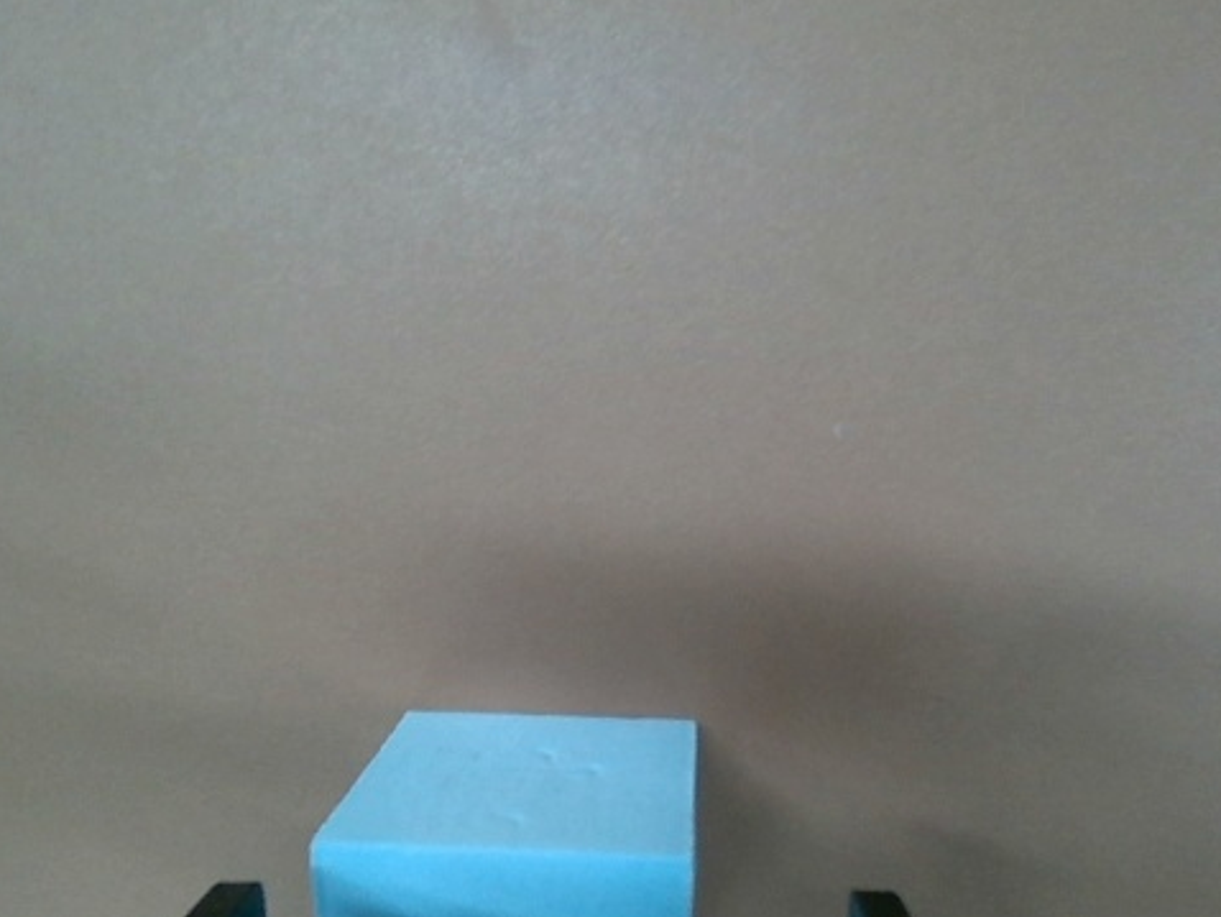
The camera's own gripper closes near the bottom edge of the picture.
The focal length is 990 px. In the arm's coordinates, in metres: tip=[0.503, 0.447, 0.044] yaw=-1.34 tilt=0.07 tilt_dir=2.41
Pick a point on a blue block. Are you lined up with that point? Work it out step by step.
Blue block: at (504, 867)
Spot straight below the gripper: (567, 910)
Offset right in the image: about -0.008 m
Offset up in the image: about 0.015 m
Image right, in the arm's axes = (cos(yaw), sin(yaw)) = (cos(-1.34), sin(-1.34)) = (0.229, -0.973)
Image up, in the arm's axes = (-sin(yaw), cos(yaw)) = (0.973, 0.229)
Move = offset right * image right + offset up * image up = -0.008 * (0.229, -0.973) + 0.015 * (0.973, 0.229) = (0.013, 0.011) m
Goal = tip + move = (0.503, 0.447) + (0.013, 0.011) = (0.516, 0.458) m
Length of the move = sqrt(0.013^2 + 0.011^2) = 0.017 m
Lined up (within 0.02 m)? 0.017 < 0.02, so yes
